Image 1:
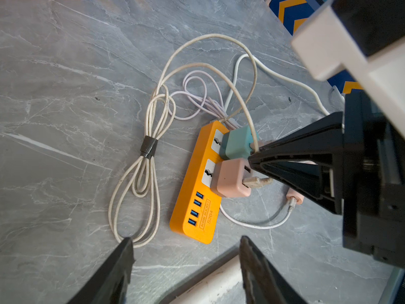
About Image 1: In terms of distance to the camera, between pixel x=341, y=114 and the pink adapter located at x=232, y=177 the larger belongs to the pink adapter located at x=232, y=177.
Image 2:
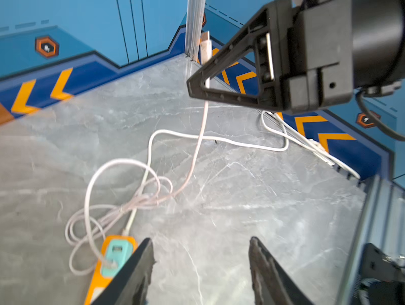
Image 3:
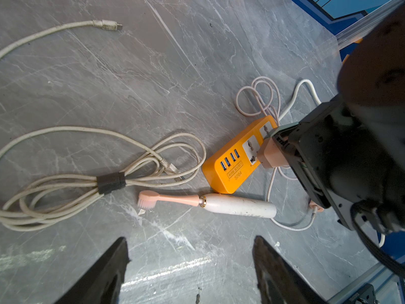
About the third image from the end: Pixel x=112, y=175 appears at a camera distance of 22 centimetres.
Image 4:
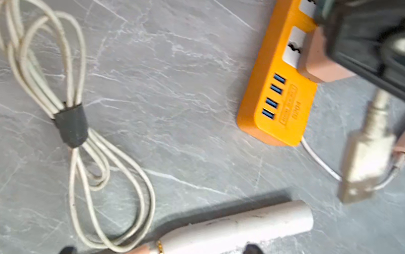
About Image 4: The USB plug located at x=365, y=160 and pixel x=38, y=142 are 22 centimetres apart.
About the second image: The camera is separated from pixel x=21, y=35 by 34 centimetres.
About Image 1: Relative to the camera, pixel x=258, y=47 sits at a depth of 45 centimetres.
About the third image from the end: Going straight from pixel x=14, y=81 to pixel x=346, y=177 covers 84 centimetres.
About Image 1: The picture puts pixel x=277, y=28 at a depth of 53 centimetres.
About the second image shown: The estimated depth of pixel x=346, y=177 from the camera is 46 centimetres.
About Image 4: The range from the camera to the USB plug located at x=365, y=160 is 13 centimetres.
